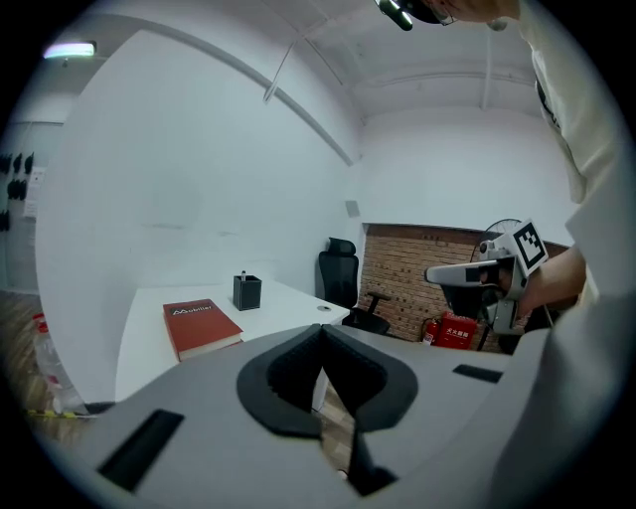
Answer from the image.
**Question:** Which would the camera see as farther away: pixel 283,318 or pixel 427,301?
A) pixel 283,318
B) pixel 427,301
**Answer:** B

**Question:** Estimate depth: pixel 392,188.
A) 4.31 metres
B) 1.52 metres
C) 2.56 metres
D) 0.90 metres
**Answer:** B

**Question:** Quick one: depth of pixel 249,239?
A) 0.84 metres
B) 1.36 metres
**Answer:** A

**Question:** How far into the scene is pixel 319,197, counting from the camera?
A) 2.15 metres
B) 3.54 metres
C) 0.79 metres
D) 1.30 metres
**Answer:** D

**Question:** Measure the straight-line distance from pixel 283,318 to pixel 392,188.
A) 1.69 metres
B) 2.92 metres
C) 0.57 metres
D) 0.98 metres
**Answer:** A

**Question:** Depth estimate for pixel 317,184, please.
A) 1.26 metres
B) 2.39 metres
**Answer:** A

**Question:** Roughly how far is pixel 274,238 from pixel 249,239 in the actual scene?
A) 0.09 metres
B) 0.38 metres
C) 0.80 metres
D) 0.18 metres
**Answer:** D

**Question:** From this vantage point, how far off is pixel 274,238?
A) 0.61 metres
B) 0.99 metres
C) 1.60 metres
**Answer:** B

